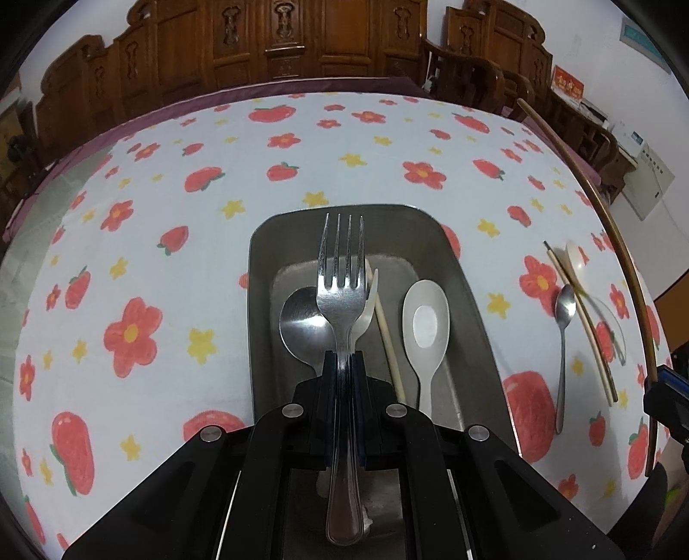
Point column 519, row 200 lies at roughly 28.2cm from the camera.
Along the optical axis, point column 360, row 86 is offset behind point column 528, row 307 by 54.4cm.
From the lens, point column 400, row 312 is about 18.8cm away.
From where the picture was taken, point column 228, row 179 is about 26.0cm away.
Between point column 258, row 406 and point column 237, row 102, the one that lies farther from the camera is point column 237, row 102.
